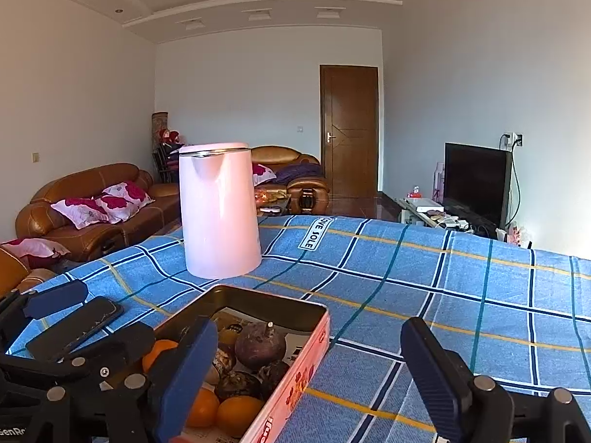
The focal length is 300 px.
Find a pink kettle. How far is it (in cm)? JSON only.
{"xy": [215, 172], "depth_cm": 42.4}
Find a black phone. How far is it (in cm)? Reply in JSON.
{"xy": [74, 328], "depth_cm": 30.2}
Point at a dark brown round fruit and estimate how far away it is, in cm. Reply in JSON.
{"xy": [259, 344], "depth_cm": 26.1}
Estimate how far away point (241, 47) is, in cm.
371.4
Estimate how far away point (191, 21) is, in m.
3.089
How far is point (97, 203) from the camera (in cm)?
210.8
